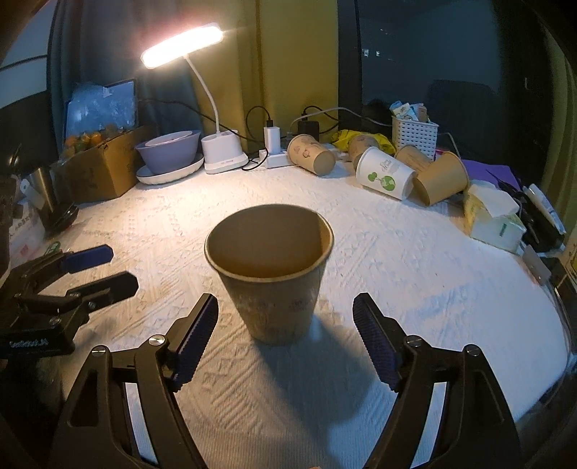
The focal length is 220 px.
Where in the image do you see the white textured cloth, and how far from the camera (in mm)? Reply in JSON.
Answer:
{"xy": [397, 260], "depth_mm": 212}

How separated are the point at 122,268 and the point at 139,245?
4.5 cm

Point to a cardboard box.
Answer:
(97, 173)

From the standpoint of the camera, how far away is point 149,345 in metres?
0.066

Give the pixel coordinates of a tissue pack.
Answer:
[492, 217]

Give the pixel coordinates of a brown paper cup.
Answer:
(271, 274)

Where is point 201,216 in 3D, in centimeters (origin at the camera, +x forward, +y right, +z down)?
(30.8, -12.2, -3.0)

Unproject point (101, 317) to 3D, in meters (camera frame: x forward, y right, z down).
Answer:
(0.159, -0.189, 0.083)

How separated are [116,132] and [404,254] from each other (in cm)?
62.0

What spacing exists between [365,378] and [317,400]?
36 millimetres

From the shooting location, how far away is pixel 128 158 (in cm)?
40.2

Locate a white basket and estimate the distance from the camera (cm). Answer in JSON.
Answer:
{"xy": [415, 135], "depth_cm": 38.6}

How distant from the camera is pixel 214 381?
0.126 metres

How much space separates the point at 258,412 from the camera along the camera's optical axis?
0.108 metres

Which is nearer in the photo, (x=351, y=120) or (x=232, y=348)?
(x=232, y=348)

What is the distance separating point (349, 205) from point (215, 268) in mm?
252

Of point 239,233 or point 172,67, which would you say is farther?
point 172,67

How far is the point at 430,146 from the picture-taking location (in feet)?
1.267

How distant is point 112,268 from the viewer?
0.714 ft

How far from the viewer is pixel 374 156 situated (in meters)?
0.311

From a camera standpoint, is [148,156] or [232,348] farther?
[148,156]

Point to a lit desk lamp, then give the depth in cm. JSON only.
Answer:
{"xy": [222, 152], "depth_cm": 47.8}

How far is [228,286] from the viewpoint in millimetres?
110
